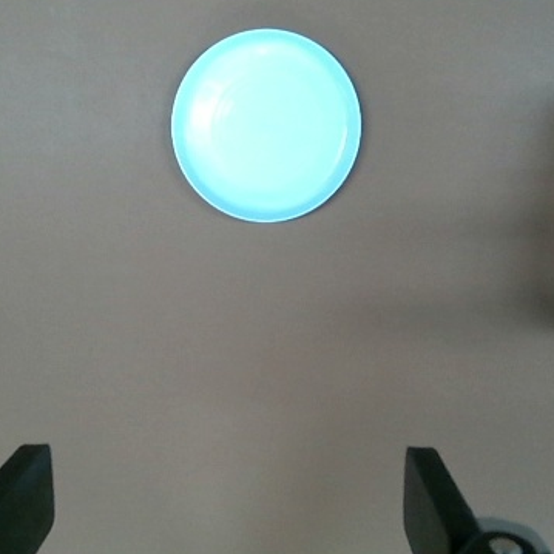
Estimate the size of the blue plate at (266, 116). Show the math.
True span ≈ 18.4 cm
Opposite edges: (266, 30), (266, 221)
Span in pixels = 221 - 30 = 191 px
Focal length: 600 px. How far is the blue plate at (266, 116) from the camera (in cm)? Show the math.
Depth = focal length × true span / span in pixels = 600 × 18.4 / 191 = 57.8 cm
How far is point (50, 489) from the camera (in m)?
0.158
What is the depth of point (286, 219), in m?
0.614
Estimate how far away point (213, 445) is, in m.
0.661
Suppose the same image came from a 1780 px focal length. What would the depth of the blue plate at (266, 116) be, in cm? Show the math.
Depth = focal length × true span / span in pixels = 1780 × 18.4 / 191 = 171.5 cm
